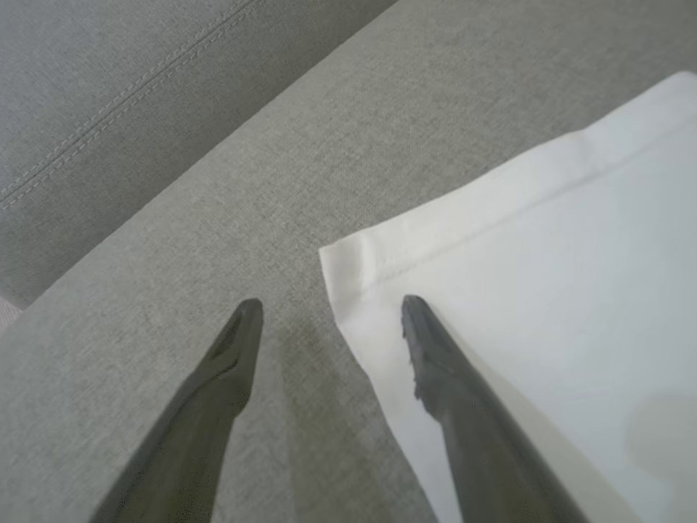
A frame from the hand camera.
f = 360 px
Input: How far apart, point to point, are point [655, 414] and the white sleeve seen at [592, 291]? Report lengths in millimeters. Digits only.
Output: 31
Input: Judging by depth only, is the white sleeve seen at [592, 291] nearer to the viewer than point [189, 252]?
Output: Yep.
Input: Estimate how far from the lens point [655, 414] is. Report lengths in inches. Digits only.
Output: 3.2
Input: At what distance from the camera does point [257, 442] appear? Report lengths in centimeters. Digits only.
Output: 9.5
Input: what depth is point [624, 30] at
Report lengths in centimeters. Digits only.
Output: 13.4
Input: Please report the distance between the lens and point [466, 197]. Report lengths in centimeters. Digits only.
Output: 11.5
